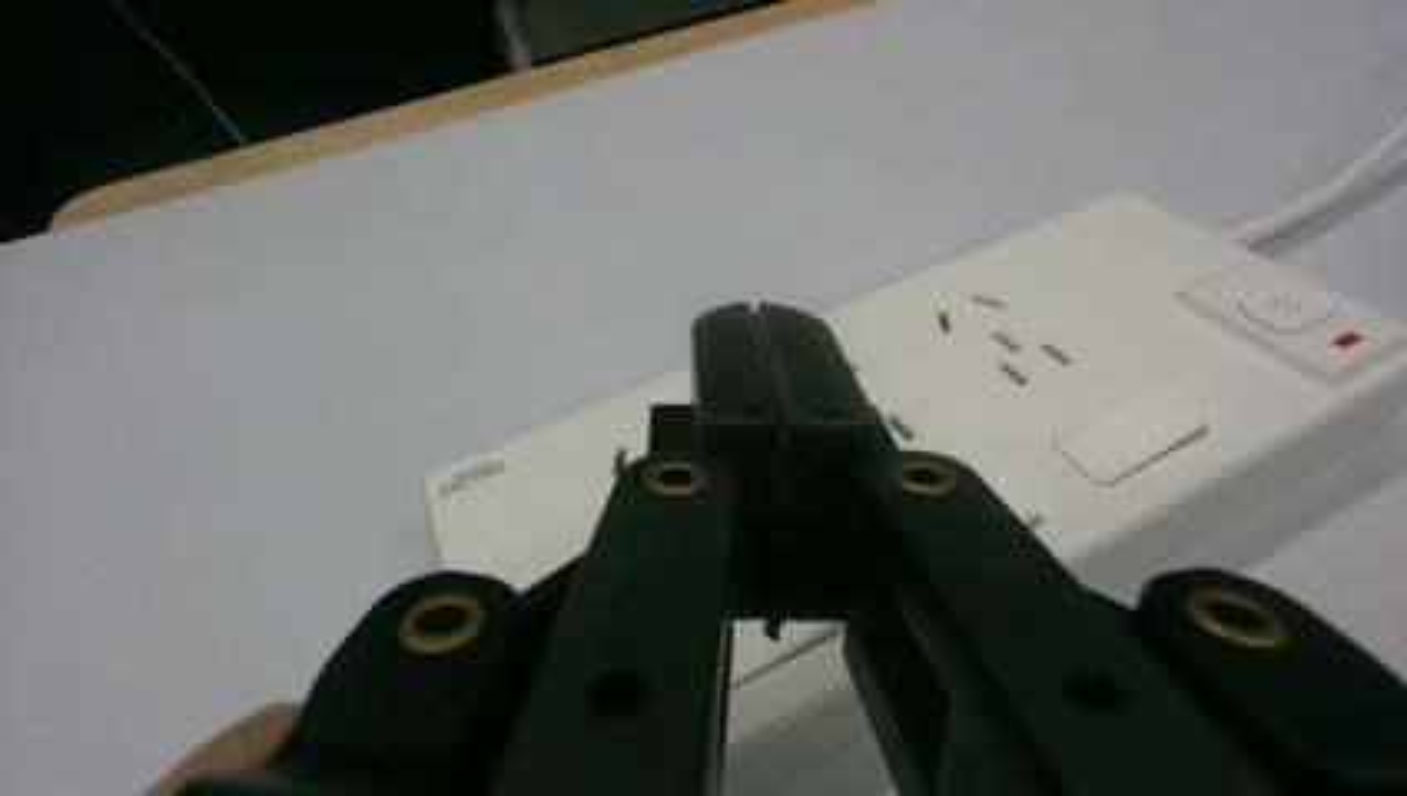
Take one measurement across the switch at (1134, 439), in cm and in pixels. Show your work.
Physical size ≈ 1.5 cm
Edges: (1115, 404), (1147, 463)
Apparent size = √((1147 - 1115)² + (463 - 404)²) = 67 px
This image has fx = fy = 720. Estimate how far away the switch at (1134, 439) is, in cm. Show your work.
Distance from the camera = focal length · physical size / apparent size = 720 · 1.5 / 67 = 16.1 cm
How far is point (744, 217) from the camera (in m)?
0.28
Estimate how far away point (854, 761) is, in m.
0.14
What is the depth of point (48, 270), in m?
0.31
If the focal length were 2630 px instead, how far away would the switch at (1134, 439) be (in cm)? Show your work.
Distance from the camera = focal length · physical size / apparent size = 2630 · 1.5 / 67 = 58.9 cm
